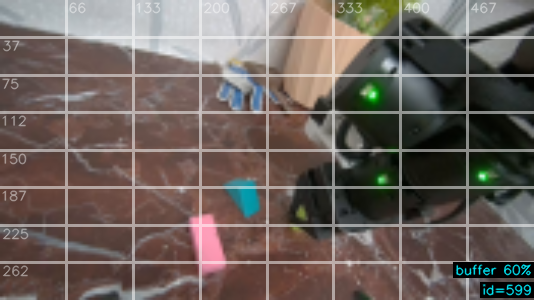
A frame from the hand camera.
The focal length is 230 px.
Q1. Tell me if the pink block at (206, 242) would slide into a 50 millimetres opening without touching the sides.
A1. Yes.

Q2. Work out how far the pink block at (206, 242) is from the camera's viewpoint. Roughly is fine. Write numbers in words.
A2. Two hundred sixty-five millimetres.

